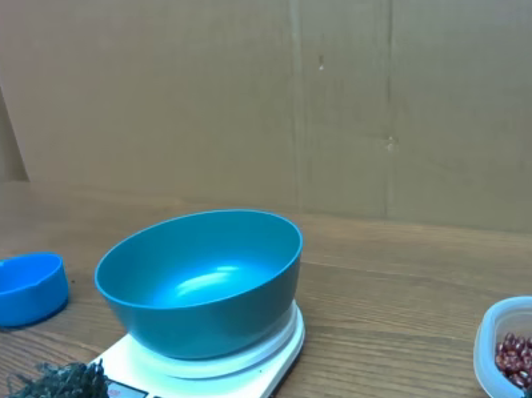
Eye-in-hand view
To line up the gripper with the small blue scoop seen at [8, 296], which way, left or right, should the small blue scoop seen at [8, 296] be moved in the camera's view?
right

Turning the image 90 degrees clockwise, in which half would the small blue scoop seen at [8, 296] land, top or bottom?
top

